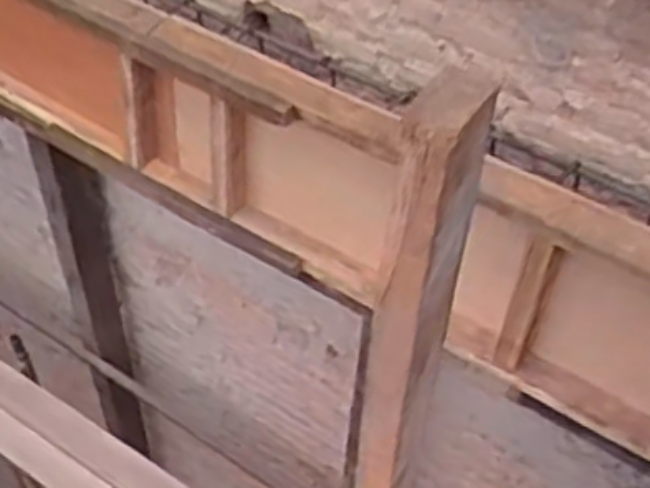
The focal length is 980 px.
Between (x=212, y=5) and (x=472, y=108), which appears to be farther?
(x=212, y=5)

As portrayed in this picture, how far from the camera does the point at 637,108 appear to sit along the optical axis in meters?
1.37

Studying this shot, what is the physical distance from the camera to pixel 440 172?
0.77 m

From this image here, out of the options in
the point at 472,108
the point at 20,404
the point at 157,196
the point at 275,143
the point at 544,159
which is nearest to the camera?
the point at 472,108

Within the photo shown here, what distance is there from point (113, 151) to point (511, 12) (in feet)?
2.97

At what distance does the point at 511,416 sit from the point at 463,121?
137.3 centimetres

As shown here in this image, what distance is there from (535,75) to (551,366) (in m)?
0.47

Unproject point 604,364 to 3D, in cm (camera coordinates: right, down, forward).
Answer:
(41.6, 18.4, 154.3)

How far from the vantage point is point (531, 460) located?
212.7 cm

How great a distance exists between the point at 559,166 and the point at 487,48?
0.20m

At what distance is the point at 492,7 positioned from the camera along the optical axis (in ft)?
4.71

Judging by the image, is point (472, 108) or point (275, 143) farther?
point (275, 143)

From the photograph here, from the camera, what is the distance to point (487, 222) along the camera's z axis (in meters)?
1.44

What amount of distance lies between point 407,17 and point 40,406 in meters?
1.67

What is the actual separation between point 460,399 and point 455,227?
129.2 cm

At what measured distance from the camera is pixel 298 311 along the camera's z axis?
231.7 centimetres

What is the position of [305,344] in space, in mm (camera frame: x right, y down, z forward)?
(-50, 249, 2418)

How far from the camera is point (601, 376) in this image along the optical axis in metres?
1.56

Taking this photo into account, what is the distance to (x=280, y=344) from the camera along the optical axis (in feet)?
8.24

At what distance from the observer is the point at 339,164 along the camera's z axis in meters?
1.60

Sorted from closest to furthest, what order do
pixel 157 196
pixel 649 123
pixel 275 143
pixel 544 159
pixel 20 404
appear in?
pixel 649 123
pixel 544 159
pixel 275 143
pixel 157 196
pixel 20 404

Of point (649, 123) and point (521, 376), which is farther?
point (521, 376)

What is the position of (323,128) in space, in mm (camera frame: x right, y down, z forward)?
(-5, -178, 1541)
